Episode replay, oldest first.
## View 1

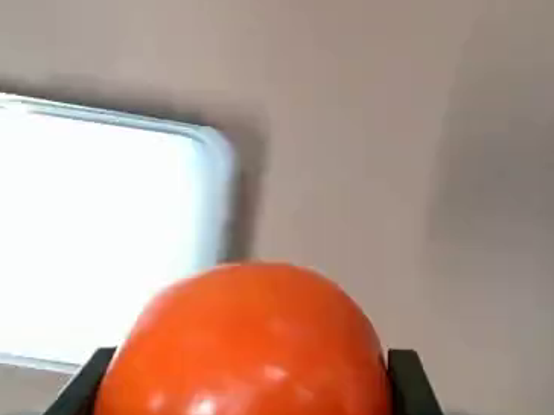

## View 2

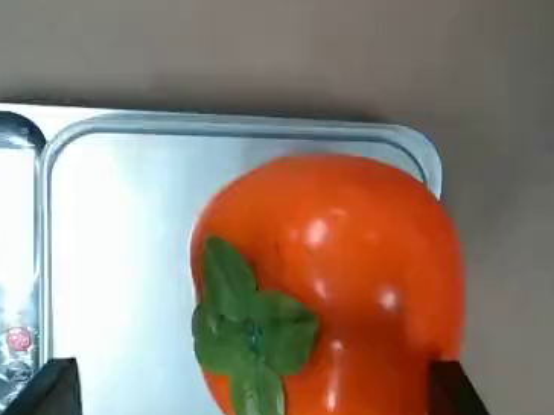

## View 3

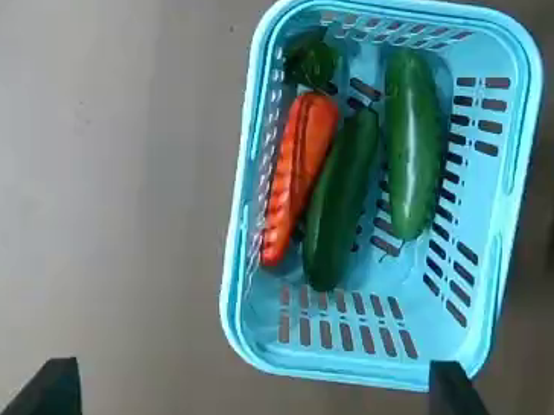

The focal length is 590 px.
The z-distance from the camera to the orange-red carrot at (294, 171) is 20.4 inches.
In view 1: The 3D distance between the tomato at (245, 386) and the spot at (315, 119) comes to 9.3 inches.
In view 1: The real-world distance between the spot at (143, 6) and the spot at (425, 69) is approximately 6.6 inches.
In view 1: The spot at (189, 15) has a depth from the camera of 13.1 inches.
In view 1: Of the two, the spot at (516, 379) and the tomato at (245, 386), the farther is the spot at (516, 379).
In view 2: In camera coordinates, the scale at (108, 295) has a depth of 9.0 inches.
